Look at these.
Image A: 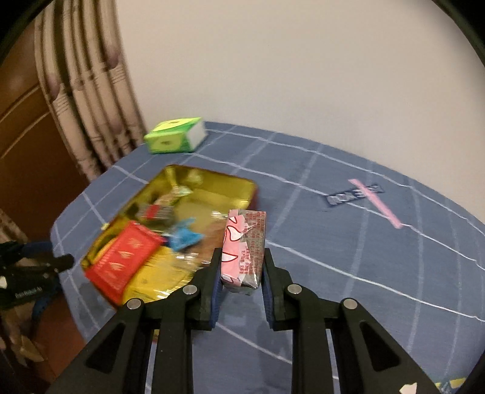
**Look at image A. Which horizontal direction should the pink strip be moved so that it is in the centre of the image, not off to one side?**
Left

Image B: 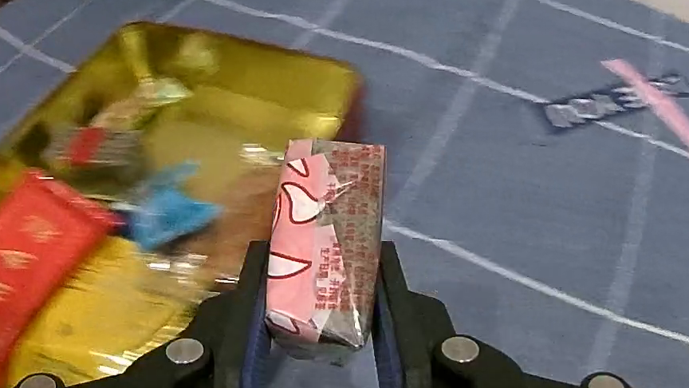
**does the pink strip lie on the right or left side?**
Right

